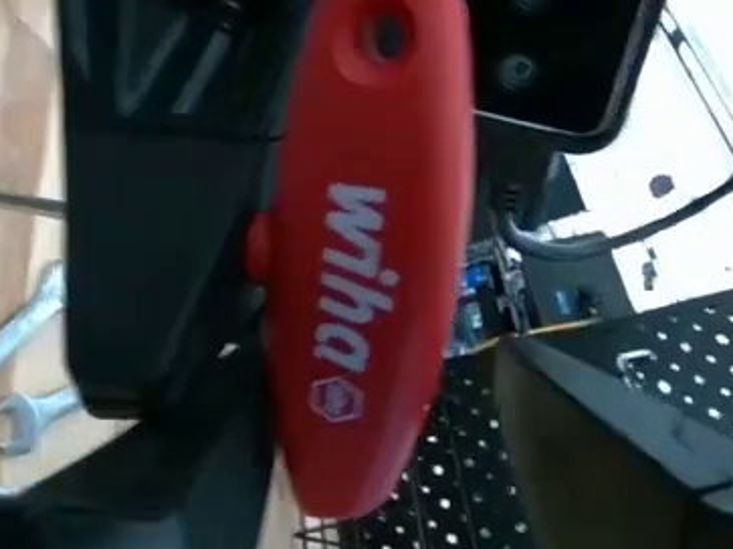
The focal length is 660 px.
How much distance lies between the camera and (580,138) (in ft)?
0.509

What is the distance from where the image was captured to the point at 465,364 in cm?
55.9

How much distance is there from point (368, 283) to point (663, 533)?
0.125 ft

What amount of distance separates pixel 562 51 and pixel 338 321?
0.316 ft

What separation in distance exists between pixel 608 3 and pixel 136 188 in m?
0.104

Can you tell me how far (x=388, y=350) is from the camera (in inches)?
3.02

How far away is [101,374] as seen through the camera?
7.3 cm

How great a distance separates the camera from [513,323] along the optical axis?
9.588ft

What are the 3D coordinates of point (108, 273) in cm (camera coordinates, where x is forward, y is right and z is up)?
(7.7, -3.1, 0.0)

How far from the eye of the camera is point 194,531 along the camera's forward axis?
0.202 ft

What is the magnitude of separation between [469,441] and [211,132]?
1.578ft

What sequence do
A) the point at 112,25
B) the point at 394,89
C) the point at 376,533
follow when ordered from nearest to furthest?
the point at 394,89 < the point at 112,25 < the point at 376,533

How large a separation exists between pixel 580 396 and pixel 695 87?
4454mm

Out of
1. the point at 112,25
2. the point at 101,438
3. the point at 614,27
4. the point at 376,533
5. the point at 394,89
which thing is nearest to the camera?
the point at 394,89

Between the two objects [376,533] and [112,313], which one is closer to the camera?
[112,313]

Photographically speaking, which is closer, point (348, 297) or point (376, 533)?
point (348, 297)

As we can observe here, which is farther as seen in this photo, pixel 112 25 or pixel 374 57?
pixel 112 25

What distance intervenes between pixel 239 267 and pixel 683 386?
492 millimetres

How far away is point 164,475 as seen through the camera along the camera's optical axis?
0.061 meters

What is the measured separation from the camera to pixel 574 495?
3.21 inches

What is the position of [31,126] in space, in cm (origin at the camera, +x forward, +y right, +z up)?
(32.1, -17.1, 7.6)

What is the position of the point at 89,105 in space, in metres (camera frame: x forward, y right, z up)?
(0.086, -0.038, 0.023)

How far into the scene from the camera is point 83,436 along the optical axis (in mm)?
299
